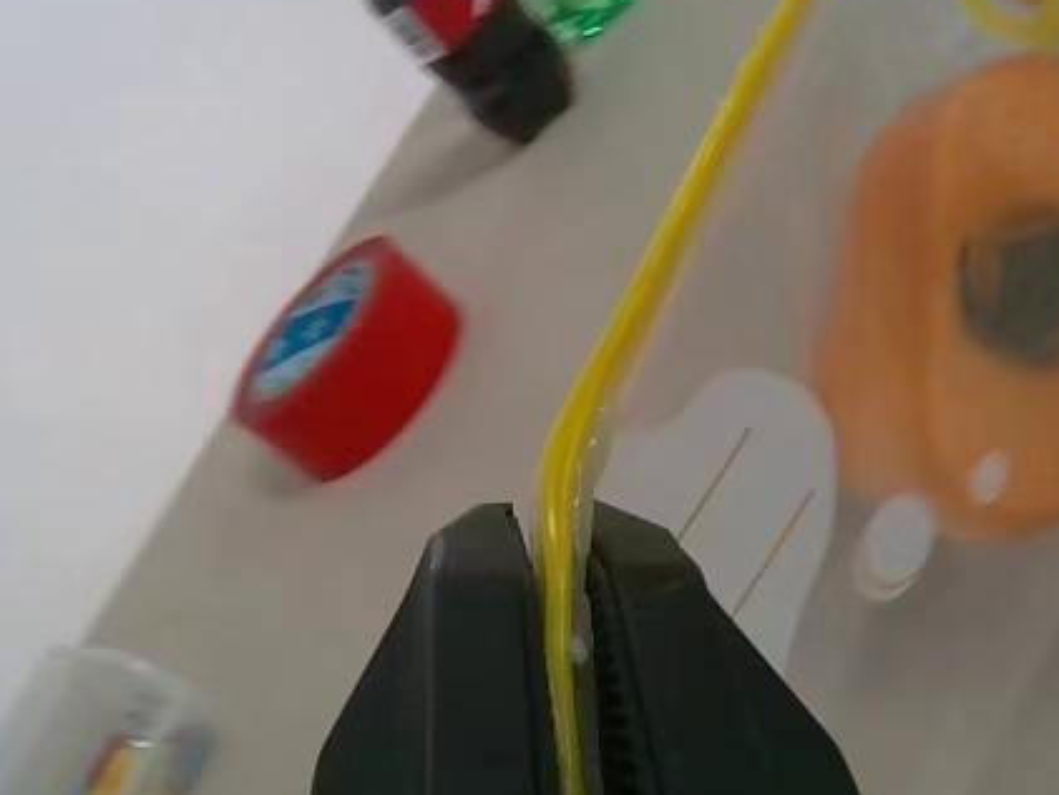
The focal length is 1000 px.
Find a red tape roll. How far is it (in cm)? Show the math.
Pixel: (355, 353)
Opposite edges: (275, 447), (423, 275)
Size in the image = √((423 − 275)² + (447 − 275)²) = 227 px
Actual size ≈ 9.7 cm
Depth = focal length × actual size ÷ size in the image = 1000 × 9.7 ÷ 227 = 42.7 cm
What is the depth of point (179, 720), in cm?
36.8
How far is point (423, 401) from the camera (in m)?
0.42
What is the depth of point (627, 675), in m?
0.07
